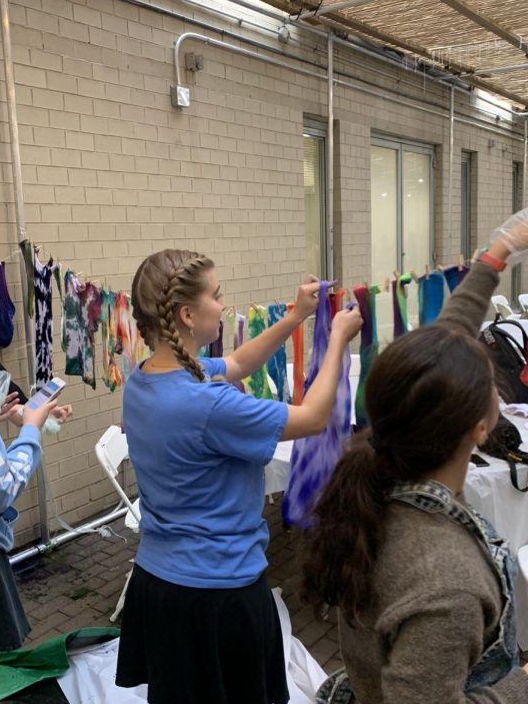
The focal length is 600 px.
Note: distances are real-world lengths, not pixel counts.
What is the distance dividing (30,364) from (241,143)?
2587mm

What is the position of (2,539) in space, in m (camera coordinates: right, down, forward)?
(-0.76, 0.54, 1.79)

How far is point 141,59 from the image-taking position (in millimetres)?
4240

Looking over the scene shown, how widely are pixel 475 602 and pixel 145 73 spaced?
428 cm

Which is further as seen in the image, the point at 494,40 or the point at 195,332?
the point at 494,40

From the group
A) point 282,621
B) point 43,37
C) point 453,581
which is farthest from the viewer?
point 43,37

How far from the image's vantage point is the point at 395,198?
24.8 feet

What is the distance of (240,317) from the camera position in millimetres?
3488

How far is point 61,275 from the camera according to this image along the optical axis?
374 centimetres

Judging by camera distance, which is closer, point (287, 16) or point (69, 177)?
point (69, 177)

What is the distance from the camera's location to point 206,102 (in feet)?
15.5

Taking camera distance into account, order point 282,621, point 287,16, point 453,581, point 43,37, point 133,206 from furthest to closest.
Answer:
point 287,16 > point 133,206 > point 43,37 > point 282,621 > point 453,581

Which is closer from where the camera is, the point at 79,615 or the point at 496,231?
the point at 496,231

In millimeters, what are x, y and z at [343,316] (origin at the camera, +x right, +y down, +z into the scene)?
(220, -98, 1668)

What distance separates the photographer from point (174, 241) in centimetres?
463

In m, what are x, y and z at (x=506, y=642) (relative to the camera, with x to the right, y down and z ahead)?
(0.40, 0.48, 1.03)

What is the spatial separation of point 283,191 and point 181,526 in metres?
4.52

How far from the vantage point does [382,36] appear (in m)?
5.51

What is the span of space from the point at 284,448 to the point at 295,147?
3.46 meters

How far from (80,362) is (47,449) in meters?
0.83

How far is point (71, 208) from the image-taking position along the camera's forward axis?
3946mm

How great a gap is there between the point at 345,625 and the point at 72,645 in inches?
89.6

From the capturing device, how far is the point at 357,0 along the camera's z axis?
4.52 meters
